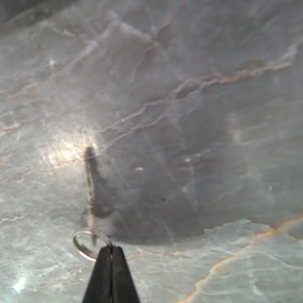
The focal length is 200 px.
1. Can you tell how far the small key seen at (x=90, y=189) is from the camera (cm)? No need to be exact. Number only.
9
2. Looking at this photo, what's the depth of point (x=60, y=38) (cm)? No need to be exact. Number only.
6
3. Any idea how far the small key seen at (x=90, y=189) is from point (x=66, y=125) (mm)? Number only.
30
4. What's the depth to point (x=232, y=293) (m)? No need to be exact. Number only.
0.12
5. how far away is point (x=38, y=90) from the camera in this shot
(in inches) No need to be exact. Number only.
3
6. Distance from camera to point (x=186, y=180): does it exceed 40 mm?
yes
